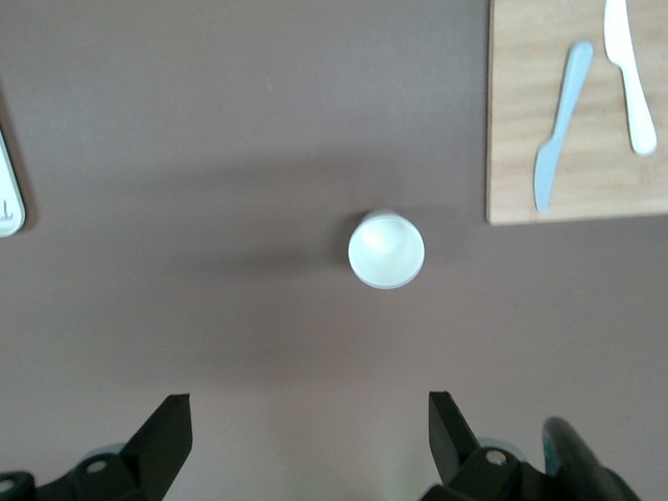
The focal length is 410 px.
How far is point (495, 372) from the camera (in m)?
0.536
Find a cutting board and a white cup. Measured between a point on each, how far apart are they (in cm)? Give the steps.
Cutting board: at (603, 180), depth ≈ 44.2 cm
White cup: at (386, 247), depth ≈ 45.3 cm
Difference across the image ≈ 25.1 cm
Depth difference = 45.3 - 44.2 = 1.1 cm
Total distance = √(difference across the image² + depth difference²) = √(25.1² + 1.1²) = 25.1 cm
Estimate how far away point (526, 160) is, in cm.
44.0
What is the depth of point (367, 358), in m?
0.542
